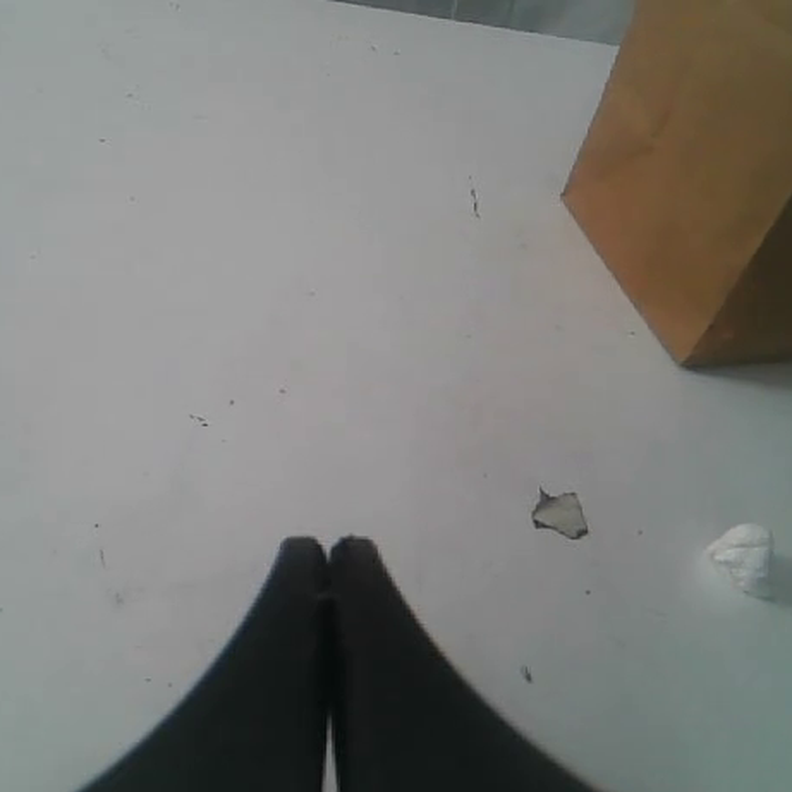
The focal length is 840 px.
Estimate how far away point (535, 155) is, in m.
0.526
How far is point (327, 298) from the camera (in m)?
0.387
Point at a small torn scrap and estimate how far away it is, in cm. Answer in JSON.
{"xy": [555, 514], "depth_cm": 31.1}
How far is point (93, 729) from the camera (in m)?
0.230
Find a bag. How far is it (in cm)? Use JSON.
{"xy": [717, 188], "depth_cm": 35.2}
